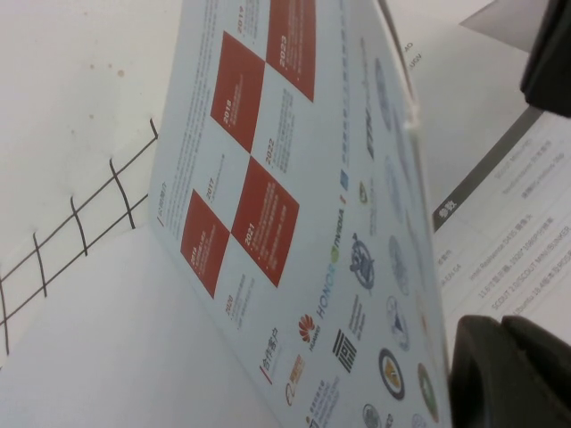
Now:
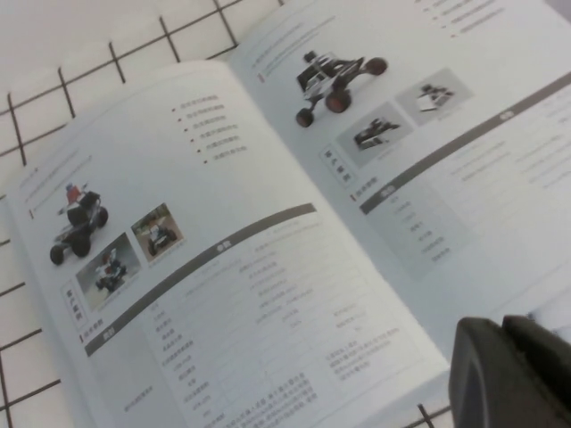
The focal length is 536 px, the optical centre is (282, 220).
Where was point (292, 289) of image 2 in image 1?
out of view
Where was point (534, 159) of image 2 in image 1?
[481, 276]
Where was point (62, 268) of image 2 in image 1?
out of view
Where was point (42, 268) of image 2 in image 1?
out of view
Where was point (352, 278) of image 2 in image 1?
out of view
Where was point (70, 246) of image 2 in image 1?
out of view
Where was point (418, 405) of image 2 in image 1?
out of view
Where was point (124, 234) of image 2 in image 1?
out of view
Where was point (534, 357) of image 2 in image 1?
on the gripper
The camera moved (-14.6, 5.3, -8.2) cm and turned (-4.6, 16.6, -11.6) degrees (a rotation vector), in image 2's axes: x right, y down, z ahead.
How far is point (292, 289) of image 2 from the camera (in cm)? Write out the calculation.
Match in image 1: out of view, so can't triangulate
Depth by eye ≈ 32.3 cm
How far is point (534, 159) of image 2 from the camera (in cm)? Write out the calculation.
Match in image 1: (481, 276)
Lens distortion: small
With the camera's turn undone = (481, 276) rotated by (4.6, -16.6, 11.6) degrees = (308, 252)
Shift in x = 308 − 534 = -226 px
Pixels from centre = 308 − 282 = 26 px
Depth = (focal length × move right − pixels from centre × move ahead) ÷ shift = (536 × (-14.6) − 26 × (-8.2)) ÷ (-226) = (-7825.6 − (-213.2)) ÷ (-226) = -7612.4 ÷ (-226) = 33.7 cm
